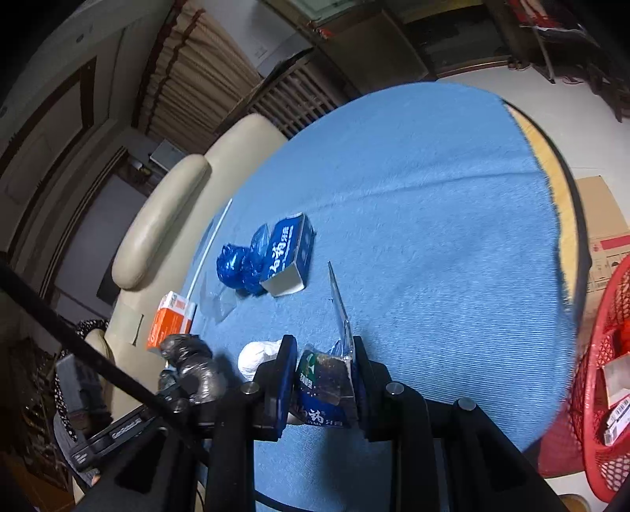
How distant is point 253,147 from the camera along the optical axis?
822 millimetres

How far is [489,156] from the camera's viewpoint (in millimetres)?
174

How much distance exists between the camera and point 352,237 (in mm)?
252

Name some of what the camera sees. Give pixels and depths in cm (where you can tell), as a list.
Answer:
- flattened blue drink packet (323, 389): 9.3 cm
- crumpled blue wrapper (236, 268): 30.6 cm
- blue box (289, 252): 25.4 cm
- red mesh basket (591, 381)
- beige chair (165, 220): 62.2 cm

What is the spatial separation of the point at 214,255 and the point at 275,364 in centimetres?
52.1

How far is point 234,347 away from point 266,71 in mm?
2900

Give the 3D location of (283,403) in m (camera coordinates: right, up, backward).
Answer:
(-0.012, -0.044, -0.076)

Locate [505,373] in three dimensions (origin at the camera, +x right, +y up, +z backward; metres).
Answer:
(0.110, -0.056, -0.102)

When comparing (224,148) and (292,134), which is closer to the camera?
(224,148)

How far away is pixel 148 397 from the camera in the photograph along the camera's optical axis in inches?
2.03

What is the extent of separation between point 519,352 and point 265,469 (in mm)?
228

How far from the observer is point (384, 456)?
123 millimetres

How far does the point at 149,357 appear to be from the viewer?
59.6 centimetres

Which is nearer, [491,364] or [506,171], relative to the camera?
[491,364]

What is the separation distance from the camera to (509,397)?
0.303 feet

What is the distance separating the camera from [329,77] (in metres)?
1.463

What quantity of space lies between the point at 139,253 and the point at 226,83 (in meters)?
2.828

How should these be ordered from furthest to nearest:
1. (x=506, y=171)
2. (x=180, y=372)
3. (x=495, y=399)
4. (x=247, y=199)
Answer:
(x=247, y=199)
(x=180, y=372)
(x=506, y=171)
(x=495, y=399)
